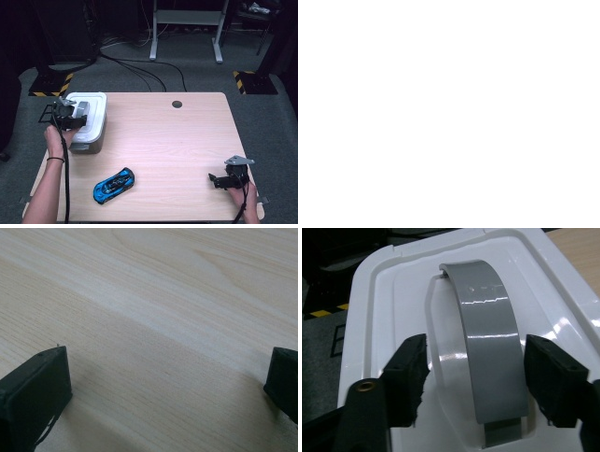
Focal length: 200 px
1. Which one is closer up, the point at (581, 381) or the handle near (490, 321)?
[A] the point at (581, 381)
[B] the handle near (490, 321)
[A]
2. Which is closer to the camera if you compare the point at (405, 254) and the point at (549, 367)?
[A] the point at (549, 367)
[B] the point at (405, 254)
[A]
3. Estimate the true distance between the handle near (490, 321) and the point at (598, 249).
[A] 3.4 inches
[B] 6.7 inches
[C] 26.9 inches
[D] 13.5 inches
[D]
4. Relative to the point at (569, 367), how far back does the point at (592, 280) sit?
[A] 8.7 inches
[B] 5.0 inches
[A]
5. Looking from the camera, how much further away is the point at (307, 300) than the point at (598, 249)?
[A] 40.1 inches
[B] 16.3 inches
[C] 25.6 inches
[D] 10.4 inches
[A]
